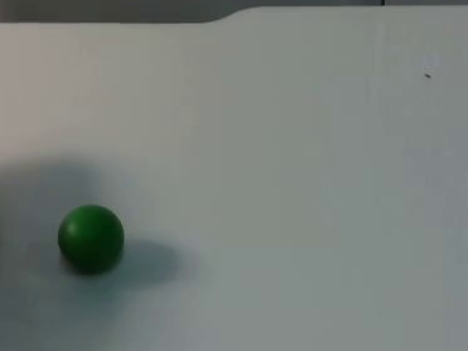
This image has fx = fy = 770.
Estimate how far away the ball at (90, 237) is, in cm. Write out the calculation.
Actual size ≈ 4.7 cm
Endpoints: (90, 205), (90, 274)
Size in pixels = 274 - 205 = 69 px
Depth = focal length * actual size / size in pixels = 770 * 4.7 / 69 = 52.4 cm
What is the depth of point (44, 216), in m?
0.570
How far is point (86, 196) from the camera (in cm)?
58.3
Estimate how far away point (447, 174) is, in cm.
58.7
